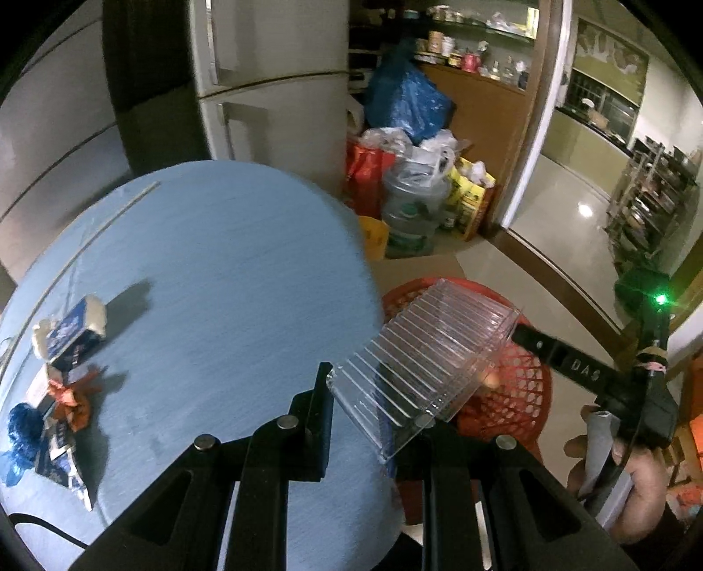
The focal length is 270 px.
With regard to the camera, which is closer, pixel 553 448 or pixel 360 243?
pixel 360 243

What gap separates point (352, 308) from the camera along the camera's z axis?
9.43 inches

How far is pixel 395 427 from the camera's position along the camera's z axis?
7.9 centimetres

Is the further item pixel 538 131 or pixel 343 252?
pixel 538 131

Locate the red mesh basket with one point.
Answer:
(523, 373)

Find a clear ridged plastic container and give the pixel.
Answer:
(422,360)

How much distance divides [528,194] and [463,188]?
1.202 meters

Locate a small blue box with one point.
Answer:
[70, 338]

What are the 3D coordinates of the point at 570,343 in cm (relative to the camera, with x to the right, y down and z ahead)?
(97.0, 18.9, 89.5)

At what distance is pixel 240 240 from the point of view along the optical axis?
0.295 meters

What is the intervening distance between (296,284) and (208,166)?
0.388 metres

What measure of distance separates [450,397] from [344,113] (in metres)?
1.031

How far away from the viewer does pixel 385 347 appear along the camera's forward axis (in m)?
0.101

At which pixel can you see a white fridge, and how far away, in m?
(272,79), 0.575 m

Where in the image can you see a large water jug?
(413,206)

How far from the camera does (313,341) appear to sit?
0.720 feet

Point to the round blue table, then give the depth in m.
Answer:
(228, 272), 0.264 m

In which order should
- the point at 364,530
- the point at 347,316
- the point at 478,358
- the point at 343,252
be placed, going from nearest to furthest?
the point at 478,358 → the point at 364,530 → the point at 347,316 → the point at 343,252

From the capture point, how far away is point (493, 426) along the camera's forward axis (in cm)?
29.1

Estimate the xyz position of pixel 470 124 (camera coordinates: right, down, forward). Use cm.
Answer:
(54.1, -80.2, 95.4)

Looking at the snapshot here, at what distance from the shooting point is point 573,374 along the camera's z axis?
0.124m

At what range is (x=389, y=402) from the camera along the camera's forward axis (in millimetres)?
85

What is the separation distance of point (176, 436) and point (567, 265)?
1.801m
